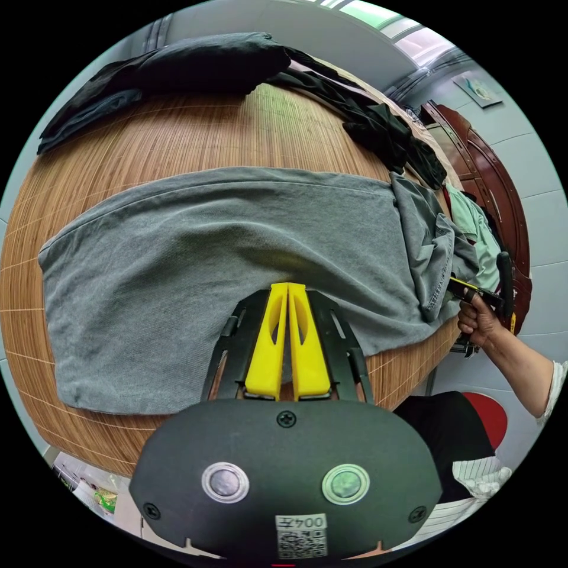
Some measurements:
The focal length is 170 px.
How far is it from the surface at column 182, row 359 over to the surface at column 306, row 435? approximately 6 inches
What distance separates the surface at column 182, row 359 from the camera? approximately 5 inches
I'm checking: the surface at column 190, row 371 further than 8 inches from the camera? no
